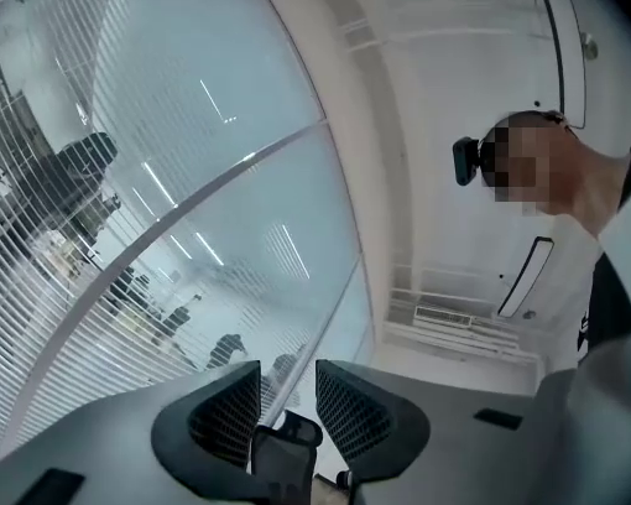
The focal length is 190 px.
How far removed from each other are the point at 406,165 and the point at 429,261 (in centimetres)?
120.8

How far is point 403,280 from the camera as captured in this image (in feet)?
8.666

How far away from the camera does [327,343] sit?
112.9 centimetres

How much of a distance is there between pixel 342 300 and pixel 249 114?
113.0cm

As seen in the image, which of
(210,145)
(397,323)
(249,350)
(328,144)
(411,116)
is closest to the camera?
(210,145)

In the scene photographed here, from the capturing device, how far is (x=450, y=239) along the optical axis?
6.222 ft

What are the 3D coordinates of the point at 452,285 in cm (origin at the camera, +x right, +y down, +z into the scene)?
(184.2, 39.6, 225.2)

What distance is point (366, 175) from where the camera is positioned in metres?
1.426

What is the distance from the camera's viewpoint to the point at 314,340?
1.002 meters

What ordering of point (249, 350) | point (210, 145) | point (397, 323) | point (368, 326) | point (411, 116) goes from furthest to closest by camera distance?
1. point (397, 323)
2. point (368, 326)
3. point (411, 116)
4. point (249, 350)
5. point (210, 145)

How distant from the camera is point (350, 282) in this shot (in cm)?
135.2

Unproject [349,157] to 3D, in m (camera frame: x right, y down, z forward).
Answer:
(0.225, -0.605, 1.152)

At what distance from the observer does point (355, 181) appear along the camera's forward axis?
1.250 metres

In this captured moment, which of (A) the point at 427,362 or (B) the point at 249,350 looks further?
(A) the point at 427,362

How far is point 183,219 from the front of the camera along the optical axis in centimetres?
38.7

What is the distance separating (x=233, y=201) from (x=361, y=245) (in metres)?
1.114

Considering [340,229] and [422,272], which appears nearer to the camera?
[340,229]

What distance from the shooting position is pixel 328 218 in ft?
3.306

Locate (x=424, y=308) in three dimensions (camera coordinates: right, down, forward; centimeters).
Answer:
(152.7, 74.0, 237.2)

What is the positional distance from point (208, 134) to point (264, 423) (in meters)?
1.188

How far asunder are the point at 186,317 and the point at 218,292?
0.118 meters

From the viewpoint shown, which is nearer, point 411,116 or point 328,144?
point 328,144

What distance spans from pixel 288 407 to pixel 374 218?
1562 millimetres
